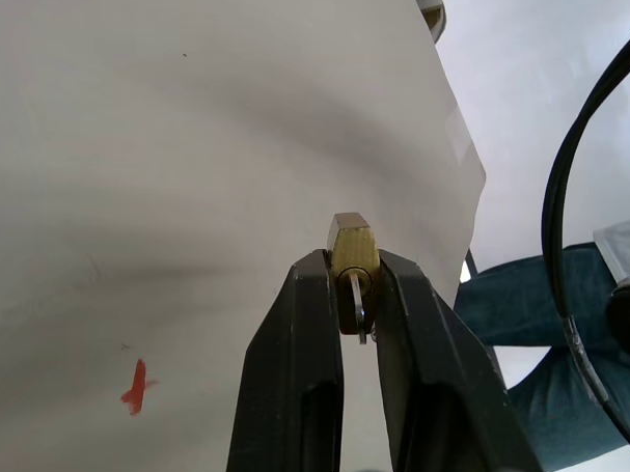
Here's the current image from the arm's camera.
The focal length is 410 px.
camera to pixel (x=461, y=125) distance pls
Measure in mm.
Approximately 613 millimeters.
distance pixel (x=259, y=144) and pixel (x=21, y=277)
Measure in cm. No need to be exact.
The distance is about 13 centimeters.
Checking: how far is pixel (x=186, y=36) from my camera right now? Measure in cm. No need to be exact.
Roughly 19 centimeters from the viewpoint.
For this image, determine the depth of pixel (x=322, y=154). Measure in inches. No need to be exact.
10 inches, roughly.
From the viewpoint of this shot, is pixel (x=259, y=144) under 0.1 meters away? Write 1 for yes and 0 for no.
0
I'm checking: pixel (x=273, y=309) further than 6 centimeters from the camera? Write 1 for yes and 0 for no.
1
